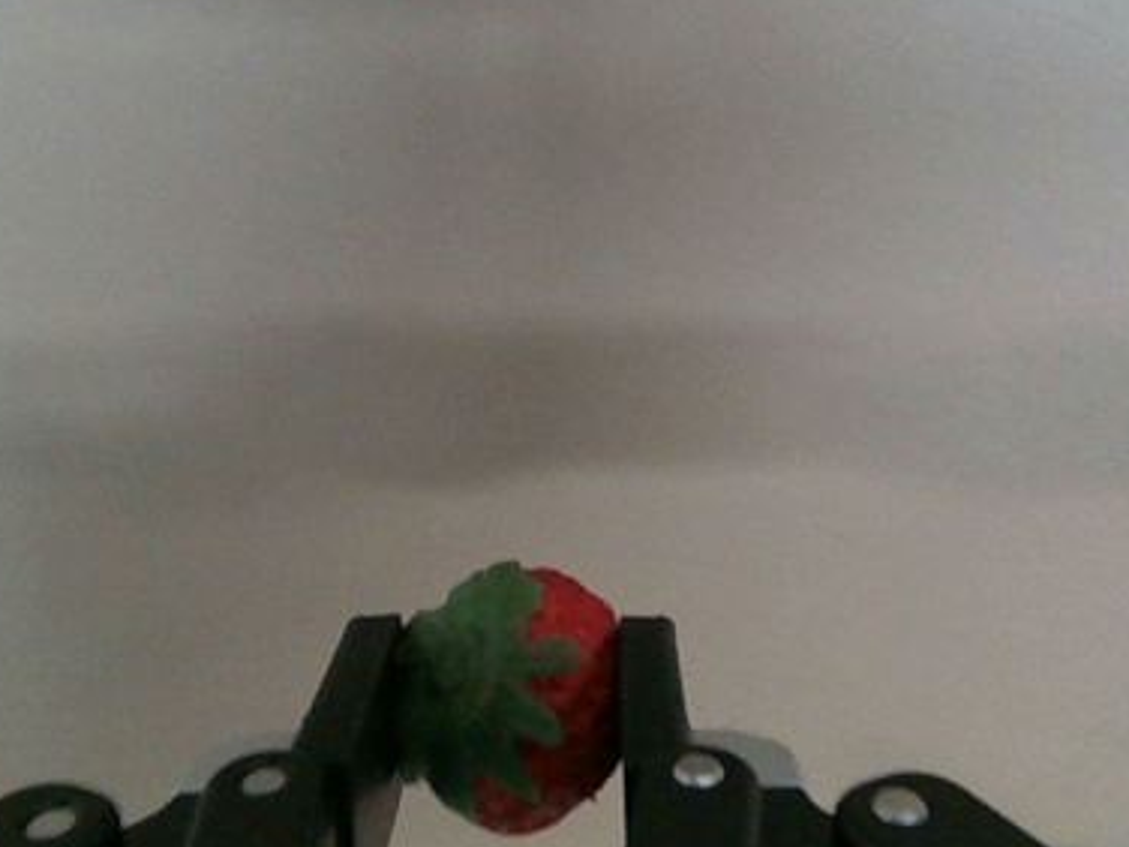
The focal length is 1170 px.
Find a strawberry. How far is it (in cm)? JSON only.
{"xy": [514, 701], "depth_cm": 13.8}
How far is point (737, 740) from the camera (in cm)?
20.4
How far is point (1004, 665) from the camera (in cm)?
25.8
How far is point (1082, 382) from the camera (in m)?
0.23
